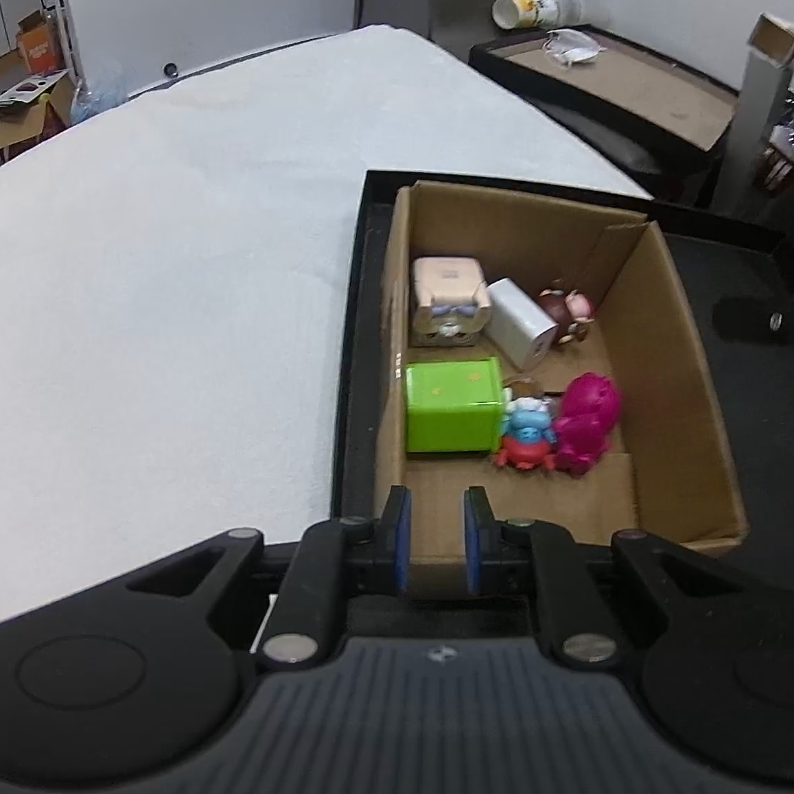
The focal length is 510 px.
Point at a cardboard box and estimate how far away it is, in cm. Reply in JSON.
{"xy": [665, 477], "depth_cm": 24.9}
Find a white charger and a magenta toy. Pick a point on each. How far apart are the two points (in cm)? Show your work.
White charger: at (520, 326), depth ≈ 29.6 cm
Magenta toy: at (589, 403), depth ≈ 27.7 cm
Offset across the image ≈ 5.7 cm
Depth offset = 29.6 - 27.7 = 1.9 cm
Straight-line distance = √(offset across the image² + depth offset²) = √(5.7² + 1.9²) = 6.0 cm
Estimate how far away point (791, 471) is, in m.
0.32
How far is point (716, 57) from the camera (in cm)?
69.2
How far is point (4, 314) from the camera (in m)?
0.30
